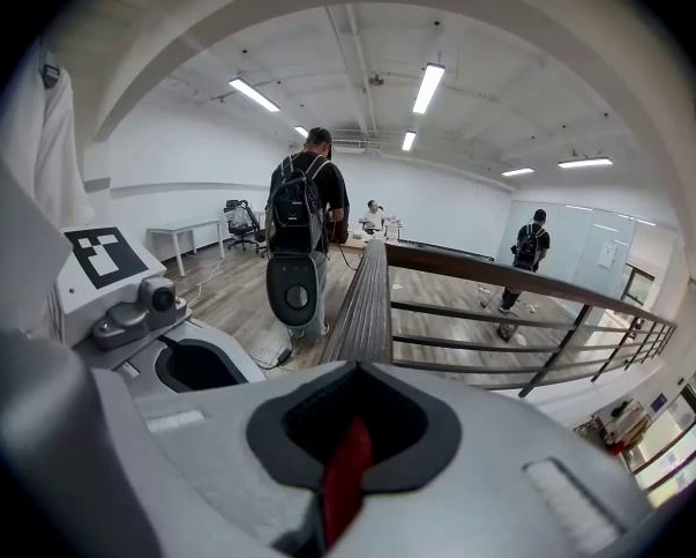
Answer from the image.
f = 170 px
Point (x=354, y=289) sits 0.26 metres from the camera.
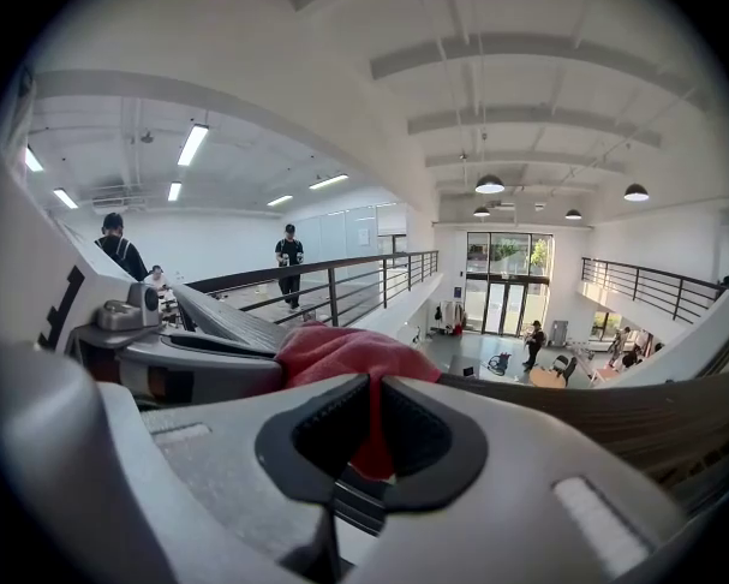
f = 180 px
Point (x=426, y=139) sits 3.10 metres from the camera.
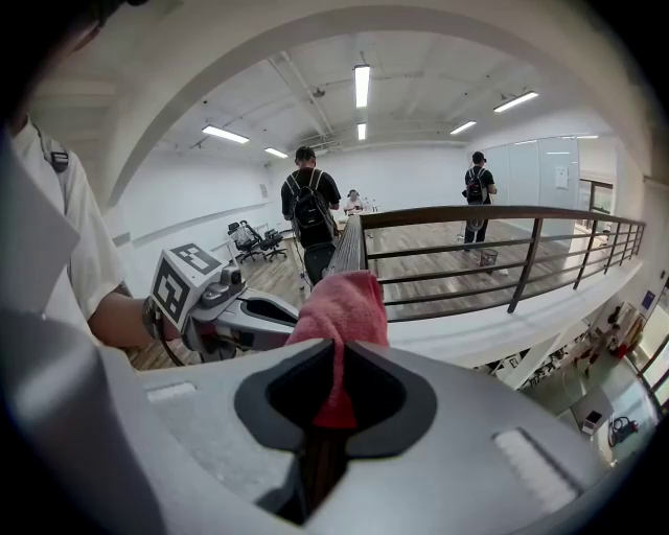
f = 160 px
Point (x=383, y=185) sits 5.07 metres from the camera.
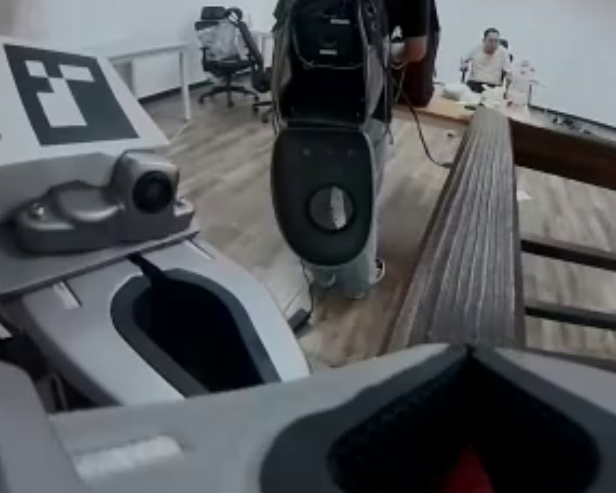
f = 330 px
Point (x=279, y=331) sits 0.14 metres from the camera.
